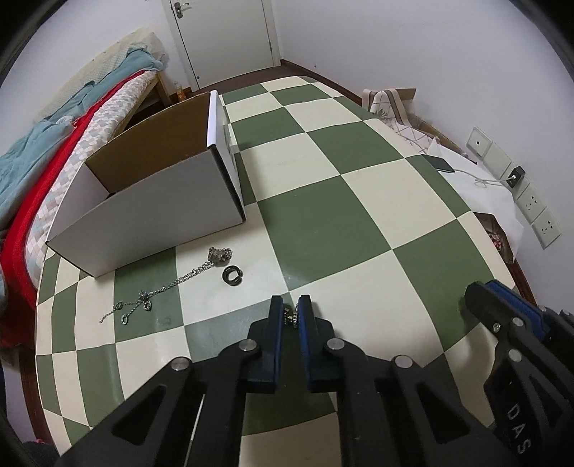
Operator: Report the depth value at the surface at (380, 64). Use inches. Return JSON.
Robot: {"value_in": 27.8}
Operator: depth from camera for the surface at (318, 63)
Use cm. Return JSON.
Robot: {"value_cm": 119.8}
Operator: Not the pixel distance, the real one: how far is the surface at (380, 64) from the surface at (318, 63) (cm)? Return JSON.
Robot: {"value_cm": 71.3}
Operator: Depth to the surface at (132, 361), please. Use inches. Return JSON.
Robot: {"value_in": 4.7}
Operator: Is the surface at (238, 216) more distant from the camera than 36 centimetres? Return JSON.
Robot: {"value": false}
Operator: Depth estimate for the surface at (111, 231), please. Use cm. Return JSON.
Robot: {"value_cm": 12.7}
